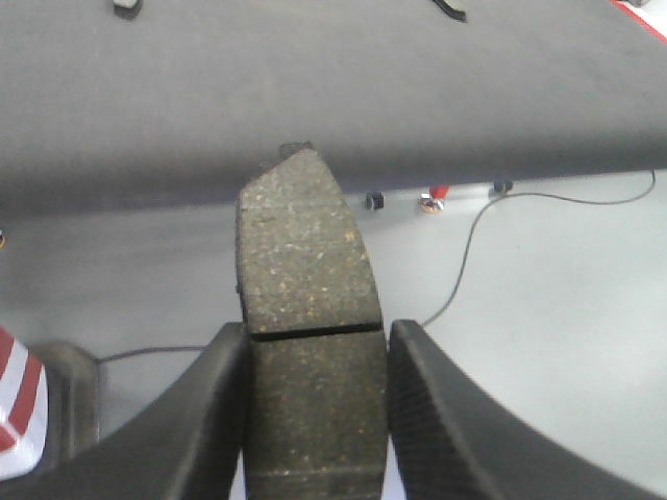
Question: Measure the spot at (x=363, y=54) to the spot at (x=508, y=155), straight line.
1) 378 millimetres
2) 89 millimetres
3) 233 millimetres
4) 144 millimetres
Answer: 3) 233 millimetres

Question: What's the distance to the spot at (x=503, y=306) from the camera position?
1) 1599 millimetres
2) 771 millimetres
Answer: 1) 1599 millimetres

Question: Please tell me the depth of the spot at (x=477, y=45) as seen from the camera.
1) 1627 millimetres
2) 763 millimetres
Answer: 2) 763 millimetres

Question: Tell me how far into the scene the spot at (x=558, y=195) sits, measured from the camera.
1) 1088 millimetres
2) 2058 millimetres
Answer: 2) 2058 millimetres

Question: Which one is farther, camera-wise: the spot at (x=508, y=155) or the spot at (x=18, y=78)?
1) the spot at (x=18, y=78)
2) the spot at (x=508, y=155)
Answer: 2) the spot at (x=508, y=155)

Question: How much further from the camera does the spot at (x=535, y=280) appear to be than the spot at (x=363, y=54)?
1) 1012 millimetres
2) 505 millimetres
Answer: 1) 1012 millimetres

